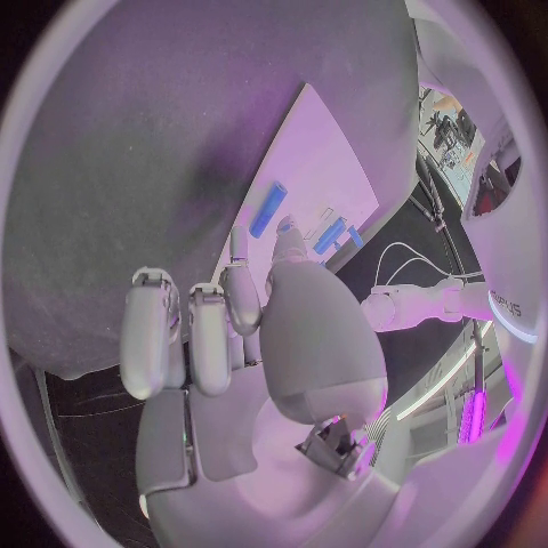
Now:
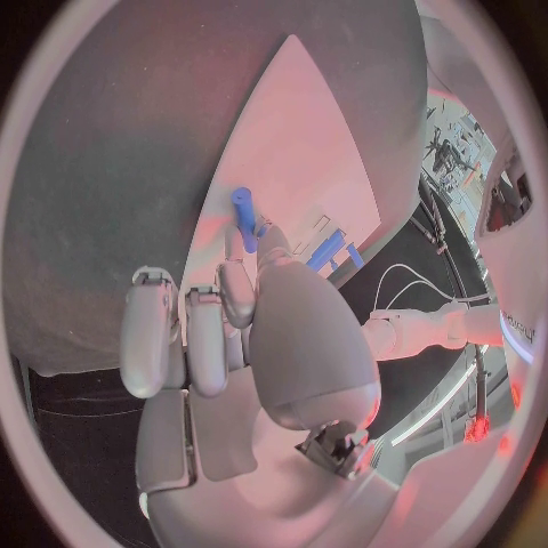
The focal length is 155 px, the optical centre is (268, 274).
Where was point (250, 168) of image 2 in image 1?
[277, 181]
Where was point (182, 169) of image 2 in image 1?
[227, 185]
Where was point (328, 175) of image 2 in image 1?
[332, 177]
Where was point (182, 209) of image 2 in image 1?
[224, 213]
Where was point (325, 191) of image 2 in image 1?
[330, 189]
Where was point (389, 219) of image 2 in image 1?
[387, 202]
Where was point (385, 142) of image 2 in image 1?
[379, 143]
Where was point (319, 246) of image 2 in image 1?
[324, 231]
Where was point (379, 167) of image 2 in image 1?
[374, 162]
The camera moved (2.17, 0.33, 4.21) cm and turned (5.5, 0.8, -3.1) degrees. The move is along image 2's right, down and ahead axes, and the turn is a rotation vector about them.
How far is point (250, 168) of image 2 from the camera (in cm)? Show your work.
Match in image 1: (277, 181)
Lens distortion: too large to triangulate
Depth by eye ~ 9.7 cm
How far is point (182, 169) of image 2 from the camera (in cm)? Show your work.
Match in image 1: (227, 185)
Lens distortion: too large to triangulate
Depth by eye ~ 8.0 cm
